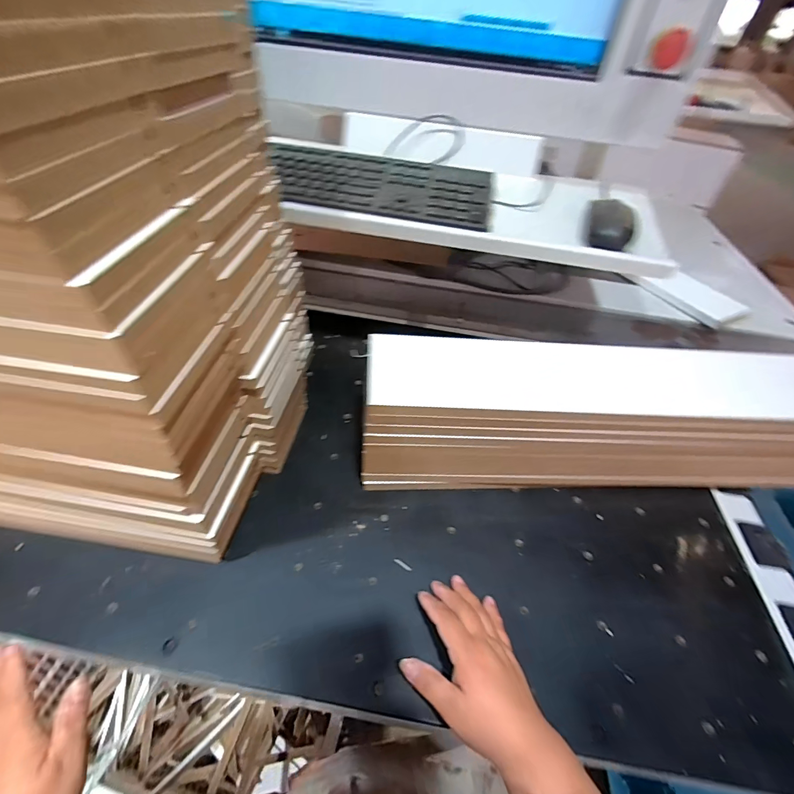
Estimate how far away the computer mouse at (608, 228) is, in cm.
51.3
